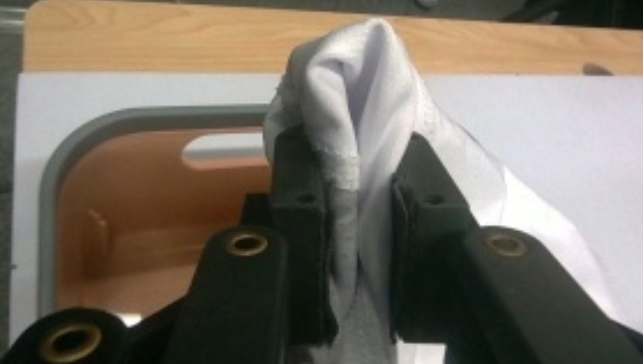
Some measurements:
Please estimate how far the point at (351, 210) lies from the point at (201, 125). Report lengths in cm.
Around 13.6 cm.
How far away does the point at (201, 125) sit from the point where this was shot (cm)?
Looks like 20.9 cm.
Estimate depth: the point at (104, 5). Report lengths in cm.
Roughly 37.0 cm from the viewpoint.
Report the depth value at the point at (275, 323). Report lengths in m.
0.058 m, roughly.
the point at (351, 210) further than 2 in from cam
Yes
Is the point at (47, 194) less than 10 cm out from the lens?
No
